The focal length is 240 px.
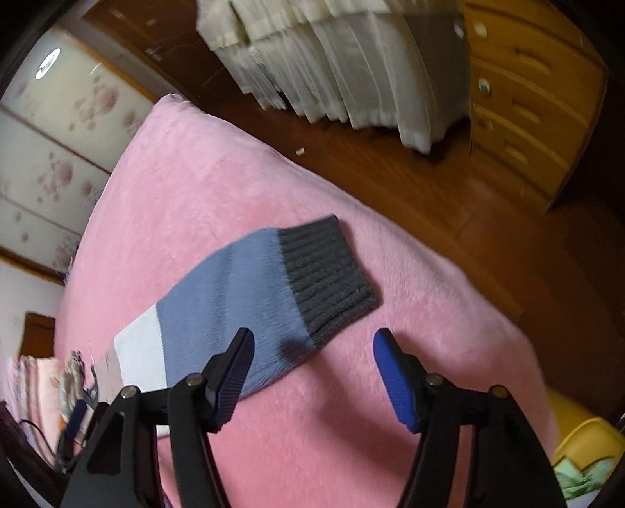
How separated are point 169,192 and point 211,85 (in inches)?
101.28

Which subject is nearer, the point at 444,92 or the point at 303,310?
the point at 303,310

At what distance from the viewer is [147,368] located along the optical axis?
20.1 centimetres

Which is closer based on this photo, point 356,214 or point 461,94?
point 356,214

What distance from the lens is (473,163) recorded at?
2.062ft

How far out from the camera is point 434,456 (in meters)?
0.039

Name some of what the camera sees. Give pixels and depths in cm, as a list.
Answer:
- striped sock (234,297): 16.1 cm

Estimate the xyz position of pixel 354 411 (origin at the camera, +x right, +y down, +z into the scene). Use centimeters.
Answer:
(2.2, 7.8, 11.2)

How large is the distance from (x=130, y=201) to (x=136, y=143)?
60.8cm

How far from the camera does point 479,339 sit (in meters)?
0.107

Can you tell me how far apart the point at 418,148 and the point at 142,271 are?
32.52 inches

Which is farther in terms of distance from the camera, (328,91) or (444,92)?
(328,91)

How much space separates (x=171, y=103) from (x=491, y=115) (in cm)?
108.4

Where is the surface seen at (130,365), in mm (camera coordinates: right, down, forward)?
(-239, 126, 222)

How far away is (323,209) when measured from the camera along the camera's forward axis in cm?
17.4

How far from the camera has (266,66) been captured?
0.769m

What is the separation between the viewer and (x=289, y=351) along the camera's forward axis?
0.134 m

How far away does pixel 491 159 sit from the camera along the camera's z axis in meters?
0.557
